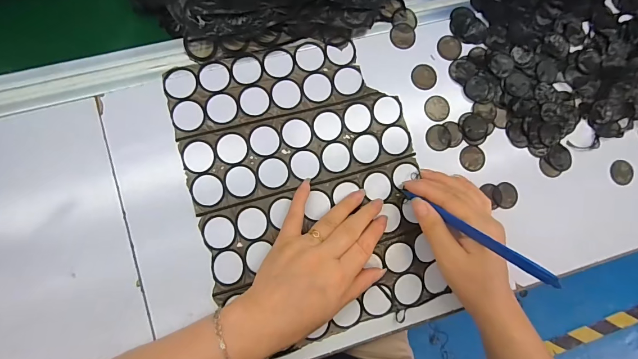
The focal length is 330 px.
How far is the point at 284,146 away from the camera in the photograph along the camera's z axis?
0.339 m

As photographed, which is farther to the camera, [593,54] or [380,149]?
[593,54]

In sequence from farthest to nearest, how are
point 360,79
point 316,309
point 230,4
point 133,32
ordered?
1. point 133,32
2. point 360,79
3. point 230,4
4. point 316,309

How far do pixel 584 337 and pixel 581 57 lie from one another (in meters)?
1.150

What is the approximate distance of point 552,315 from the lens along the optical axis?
3.483 feet

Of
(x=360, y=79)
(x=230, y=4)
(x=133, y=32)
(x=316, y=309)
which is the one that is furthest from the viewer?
(x=133, y=32)

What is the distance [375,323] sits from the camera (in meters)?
0.331

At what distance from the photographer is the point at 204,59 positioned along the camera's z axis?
338mm

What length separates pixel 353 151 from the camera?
1.136 ft

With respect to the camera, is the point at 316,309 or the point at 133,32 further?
the point at 133,32

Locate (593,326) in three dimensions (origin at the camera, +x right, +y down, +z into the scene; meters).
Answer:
(0.934, 0.500, 1.144)

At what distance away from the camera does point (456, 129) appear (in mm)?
359

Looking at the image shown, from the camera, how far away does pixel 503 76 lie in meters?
0.370

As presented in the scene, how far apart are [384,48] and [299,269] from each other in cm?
24.6

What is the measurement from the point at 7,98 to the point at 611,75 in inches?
24.73

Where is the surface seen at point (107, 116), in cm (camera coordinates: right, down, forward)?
(-20.4, -6.1, 32.1)

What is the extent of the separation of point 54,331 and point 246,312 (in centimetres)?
31.6

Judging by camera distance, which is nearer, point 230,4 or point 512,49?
point 230,4

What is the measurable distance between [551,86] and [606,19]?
111 mm

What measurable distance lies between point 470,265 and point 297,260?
0.146m

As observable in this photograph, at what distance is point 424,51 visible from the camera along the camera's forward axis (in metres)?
0.365

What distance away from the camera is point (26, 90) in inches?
12.57

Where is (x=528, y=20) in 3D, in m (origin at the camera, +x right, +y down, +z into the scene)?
(0.235, -0.178, 0.378)
